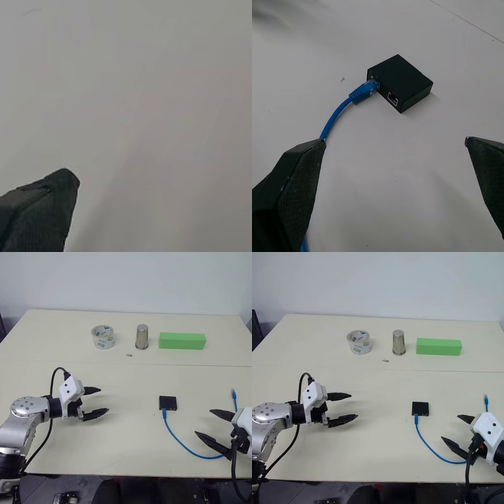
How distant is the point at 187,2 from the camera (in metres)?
0.232

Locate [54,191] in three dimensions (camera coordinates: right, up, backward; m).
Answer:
(-0.014, -0.013, -0.092)

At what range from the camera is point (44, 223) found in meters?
0.086

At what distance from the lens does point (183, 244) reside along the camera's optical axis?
0.494 ft

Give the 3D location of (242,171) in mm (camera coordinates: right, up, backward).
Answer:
(43, -17, -164)

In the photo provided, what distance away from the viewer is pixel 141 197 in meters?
0.165

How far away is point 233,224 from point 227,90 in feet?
0.207

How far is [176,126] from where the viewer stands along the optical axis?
0.600 feet

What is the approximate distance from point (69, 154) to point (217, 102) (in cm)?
6.3

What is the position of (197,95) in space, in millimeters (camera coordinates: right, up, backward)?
(30, 13, -192)

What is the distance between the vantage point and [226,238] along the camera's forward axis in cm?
14.9

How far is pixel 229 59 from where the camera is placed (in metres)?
0.203

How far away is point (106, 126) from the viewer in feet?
0.619

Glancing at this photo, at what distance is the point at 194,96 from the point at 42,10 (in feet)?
0.336

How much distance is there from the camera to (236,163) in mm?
167
